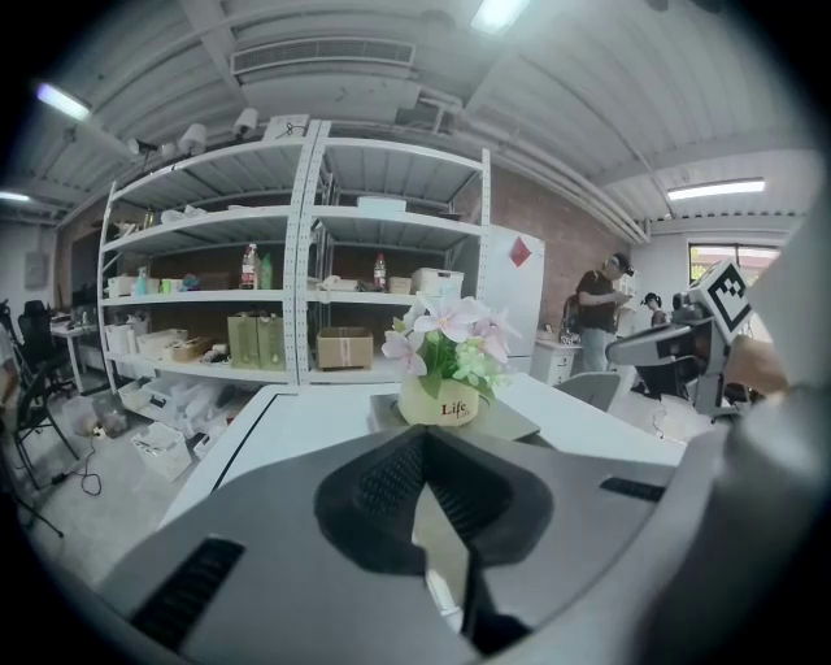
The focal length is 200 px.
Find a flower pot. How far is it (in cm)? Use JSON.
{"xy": [439, 405], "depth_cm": 25.3}
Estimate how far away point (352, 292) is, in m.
0.922
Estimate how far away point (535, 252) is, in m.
1.180
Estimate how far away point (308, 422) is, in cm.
31.8
